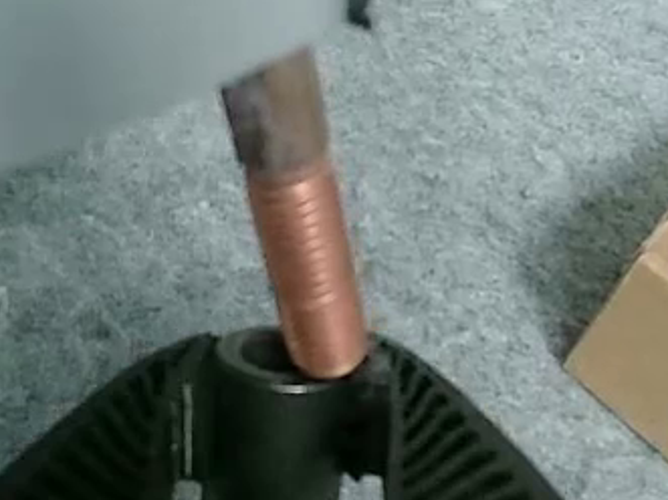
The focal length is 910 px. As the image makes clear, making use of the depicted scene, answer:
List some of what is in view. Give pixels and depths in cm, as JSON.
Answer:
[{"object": "black cylindrical sleeve", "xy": [267, 486], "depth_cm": 11.4}, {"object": "bolt", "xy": [307, 267], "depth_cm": 10.2}]

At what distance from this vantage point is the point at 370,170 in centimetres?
29.6

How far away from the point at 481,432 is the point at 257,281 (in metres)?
0.156

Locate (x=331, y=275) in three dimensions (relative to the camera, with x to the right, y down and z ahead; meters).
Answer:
(0.000, 0.003, 0.104)

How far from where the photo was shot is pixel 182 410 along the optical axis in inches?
4.36

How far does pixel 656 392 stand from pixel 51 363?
15.3 centimetres

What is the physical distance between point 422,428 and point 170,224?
166 millimetres

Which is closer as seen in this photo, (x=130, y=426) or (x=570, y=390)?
(x=130, y=426)

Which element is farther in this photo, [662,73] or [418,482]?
[662,73]

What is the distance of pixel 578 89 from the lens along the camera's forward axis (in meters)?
0.352

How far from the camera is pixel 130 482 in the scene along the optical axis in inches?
3.78

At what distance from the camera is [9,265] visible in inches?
9.54

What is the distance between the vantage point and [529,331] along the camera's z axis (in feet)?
0.870

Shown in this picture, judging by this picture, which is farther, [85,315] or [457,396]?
[85,315]

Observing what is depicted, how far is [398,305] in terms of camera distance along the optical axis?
0.854ft

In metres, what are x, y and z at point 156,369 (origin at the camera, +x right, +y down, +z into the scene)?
(-0.022, 0.015, 0.115)

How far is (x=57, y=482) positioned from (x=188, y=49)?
51 mm

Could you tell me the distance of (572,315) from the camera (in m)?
0.273
